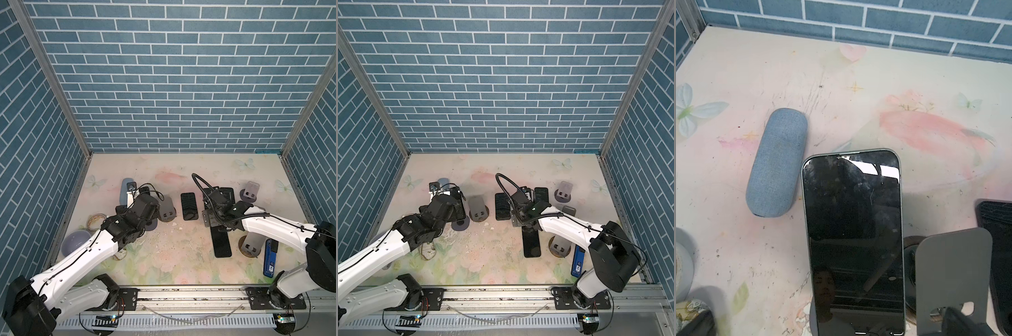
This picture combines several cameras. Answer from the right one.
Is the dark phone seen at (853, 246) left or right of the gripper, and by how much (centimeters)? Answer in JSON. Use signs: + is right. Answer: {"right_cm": 2.1}
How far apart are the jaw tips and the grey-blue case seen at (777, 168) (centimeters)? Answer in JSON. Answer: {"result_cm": 22.8}
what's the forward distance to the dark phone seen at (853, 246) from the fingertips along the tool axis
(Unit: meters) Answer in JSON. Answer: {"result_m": 0.072}
